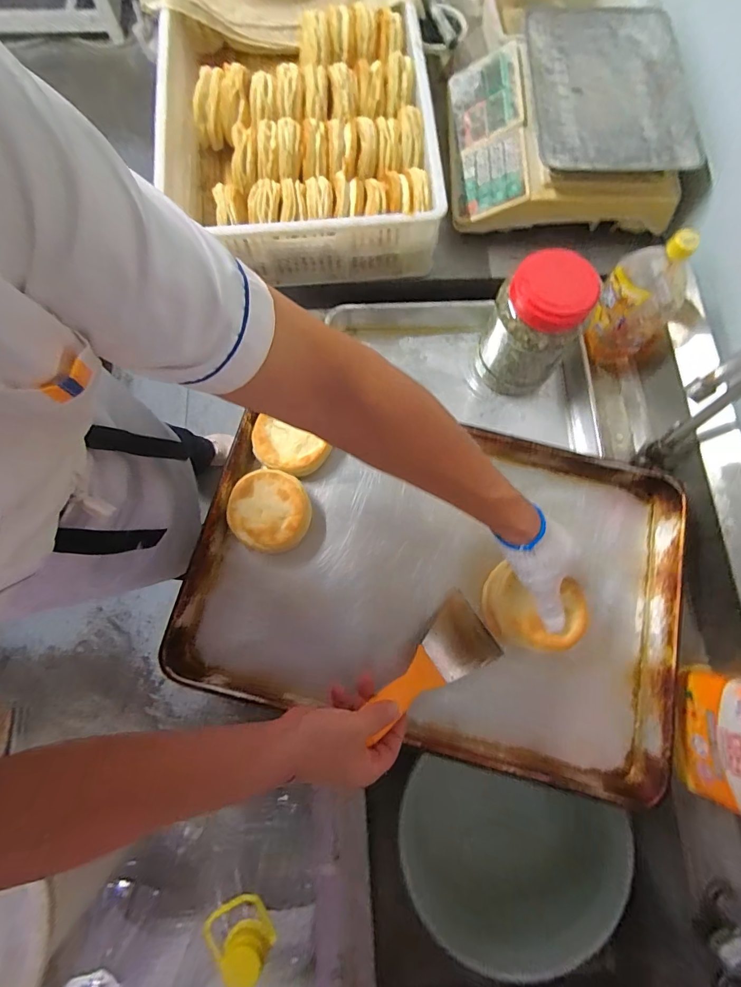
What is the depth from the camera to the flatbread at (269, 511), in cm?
55.0
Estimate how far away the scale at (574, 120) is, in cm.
67.0
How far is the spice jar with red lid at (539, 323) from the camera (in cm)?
58.3
